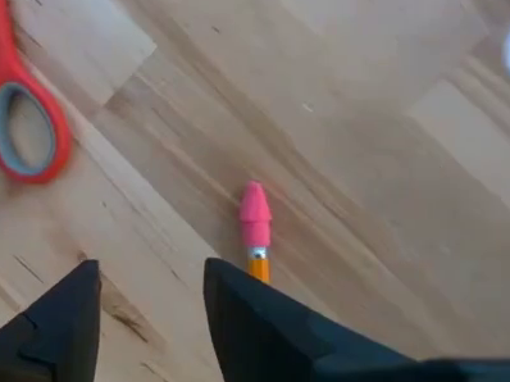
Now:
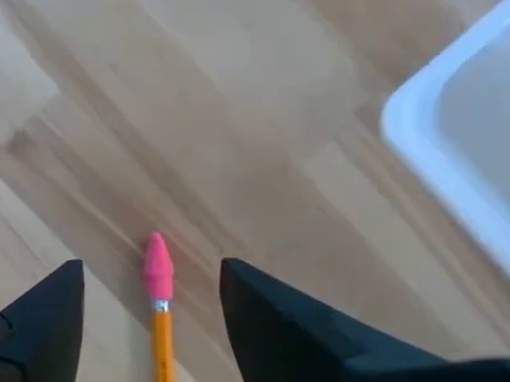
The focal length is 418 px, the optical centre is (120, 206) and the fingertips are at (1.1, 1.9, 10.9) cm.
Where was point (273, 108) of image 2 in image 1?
[375, 54]
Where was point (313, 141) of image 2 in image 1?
[420, 83]
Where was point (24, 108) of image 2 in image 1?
[123, 68]
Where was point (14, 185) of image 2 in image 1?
[114, 140]
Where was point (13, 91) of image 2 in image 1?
[113, 53]
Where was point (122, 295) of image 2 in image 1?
[217, 244]
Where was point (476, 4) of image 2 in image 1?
out of view
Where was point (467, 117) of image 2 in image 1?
out of view
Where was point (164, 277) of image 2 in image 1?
[261, 225]
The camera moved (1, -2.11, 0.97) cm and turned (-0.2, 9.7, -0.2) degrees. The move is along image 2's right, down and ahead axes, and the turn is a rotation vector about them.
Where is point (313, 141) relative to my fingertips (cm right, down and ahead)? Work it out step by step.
In image 1: (420, 83)
Lens distortion: small
Without the rotation = (420, 83) rotated by (0.2, -9.7, 0.2) degrees = (324, 94)
Disparity in y = 94 - 141 = -47 px
Pixels from centre = 94 - 206 = -112 px
Depth = (focal length × move down - pixels from centre × move ahead) / disparity = (418 × (-2.11) - (-112) × 0.97) / (-47) = (-881.98 - (-108.64)) / (-47) = -773.34 / (-47) = 16.5 cm
Right of the camera = (x - centre x) × depth / focal length = (313 - 120) × 16.5 / 418 = 7.6 cm
Down from the camera = (y - centre y) × depth / focal length = (141 - 206) × 16.5 / 418 = -2.6 cm
Offset = (right, down, depth) - fingertips = (7.6, -2.6, 16.5) - (1.1, 1.9, 10.9) = (6.5, -4.5, 5.6) cm
Between the fingers? no
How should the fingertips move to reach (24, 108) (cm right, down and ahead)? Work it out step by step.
In image 1: (123, 68)
Lens distortion: small
Without the rotation = (123, 68) rotated by (0.2, -9.7, 0.2) degrees = (52, 64)
Disparity in y = 64 - 108 = -44 px
Pixels from centre = 64 - 206 = -142 px
Depth = (focal length × move down - pixels from centre × move ahead) / disparity = (418 × (-2.11) - (-142) × 0.97) / (-44) = (-881.98 - (-137.74)) / (-44) = -744.24 / (-44) = 16.9 cm
Right of the camera = (x - centre x) × depth / focal length = (24 - 120) × 16.9 / 418 = -3.9 cm
Down from the camera = (y - centre y) × depth / focal length = (108 - 206) × 16.9 / 418 = -4.0 cm
Offset = (right, down, depth) - fingertips = (-3.9, -4.0, 16.9) - (1.1, 1.9, 10.9) = (-5.0, -5.9, 6.0) cm
Between the fingers? no
